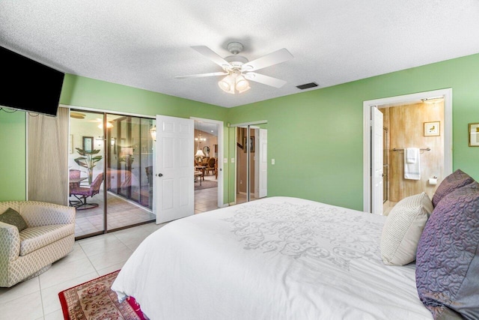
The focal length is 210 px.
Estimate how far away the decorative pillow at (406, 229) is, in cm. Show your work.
Edges: (417, 194), (391, 265)
Actual span ≈ 38.6 cm
Apparent span = √((417 - 391)² + (265 - 194)²) = 76 px
Depth = focal length · actual span / apparent span = 210 · 38.6 / 76 = 106.7 cm
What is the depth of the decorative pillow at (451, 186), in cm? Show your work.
Edges: (431, 202), (470, 176)
Actual span ≈ 29.8 cm
Apparent span = √((470 - 431)² + (202 - 176)²) = 47 px
Depth = focal length · actual span / apparent span = 210 · 29.8 / 47 = 133.1 cm
